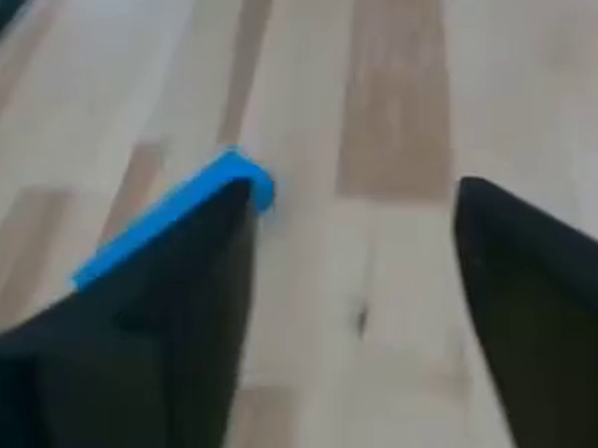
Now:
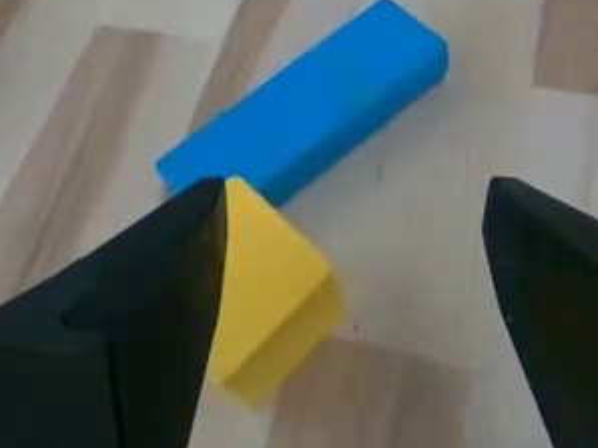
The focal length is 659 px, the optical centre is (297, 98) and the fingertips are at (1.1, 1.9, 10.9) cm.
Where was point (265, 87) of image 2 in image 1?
[152, 215]
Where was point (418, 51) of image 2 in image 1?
[254, 181]
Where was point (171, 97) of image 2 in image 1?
[80, 235]
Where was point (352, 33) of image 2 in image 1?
[212, 172]
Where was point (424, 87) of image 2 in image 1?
[262, 207]
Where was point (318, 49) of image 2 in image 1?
[189, 185]
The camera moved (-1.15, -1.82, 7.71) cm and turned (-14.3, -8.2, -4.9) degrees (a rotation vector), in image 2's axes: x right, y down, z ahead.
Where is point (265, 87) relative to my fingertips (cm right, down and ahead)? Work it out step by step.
In image 1: (152, 215)
Lens distortion: small
Without the rotation = (152, 215) rotated by (14.3, 8.2, 4.9) degrees = (248, 40)
Shift in y = 40 - 87 = -47 px
Pixels from centre = 40 - 98 = -58 px
Depth = (focal length * move down - pixels from centre * move ahead) / shift = (659 * (-1.82) - (-58) * 7.71) / (-47) = (-1199.38 - (-447.18)) / (-47) = -752.2 / (-47) = 16.0 cm
Right of the camera = (x - centre x) * depth / focal length = (265 - 297) * 16.0 / 659 = -0.8 cm
Down from the camera = (y - centre y) * depth / focal length = (87 - 98) * 16.0 / 659 = -0.3 cm
Offset = (right, down, depth) - fingertips = (-0.8, -0.3, 16.0) - (1.1, 1.9, 10.9) = (-1.9, -2.2, 5.1) cm
If I closed now, would that point be between the fingertips? no
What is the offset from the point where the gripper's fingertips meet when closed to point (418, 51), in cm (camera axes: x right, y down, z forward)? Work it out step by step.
In image 1: (254, 181)
Lens distortion: small
Without the rotation = (254, 181) rotated by (14.3, 8.2, 4.9) degrees = (349, 16)
Shift in x = 349 - 418 = -69 px
Pixels from centre = 349 - 297 = 52 px
Depth = (focal length * move right - pixels from centre * move ahead) / shift = (659 * (-1.15) - 52 * 7.71) / (-69) = (-757.85 - 400.92) / (-69) = -1158.77 / (-69) = 16.8 cm
Right of the camera = (x - centre x) * depth / focal length = (418 - 297) * 16.8 / 659 = 3.1 cm
Down from the camera = (y - centre y) * depth / focal length = (51 - 98) * 16.8 / 659 = -1.2 cm
Offset = (right, down, depth) - fingertips = (3.1, -1.2, 16.8) - (1.1, 1.9, 10.9) = (2.0, -3.1, 5.9) cm
If I closed now, would that point be between the fingertips? no
